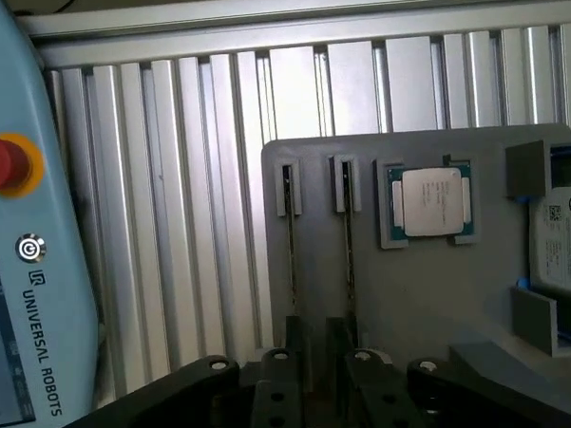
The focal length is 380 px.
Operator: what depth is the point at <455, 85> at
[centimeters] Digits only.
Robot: 25.5
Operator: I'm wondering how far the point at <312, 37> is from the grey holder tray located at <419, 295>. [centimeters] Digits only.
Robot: 18.9
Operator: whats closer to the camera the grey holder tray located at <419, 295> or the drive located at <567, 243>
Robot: drive
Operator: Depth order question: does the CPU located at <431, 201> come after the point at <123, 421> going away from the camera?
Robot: yes
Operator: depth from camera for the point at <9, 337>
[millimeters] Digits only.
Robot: 225
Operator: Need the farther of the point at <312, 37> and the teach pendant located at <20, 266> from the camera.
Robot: point at <312, 37>
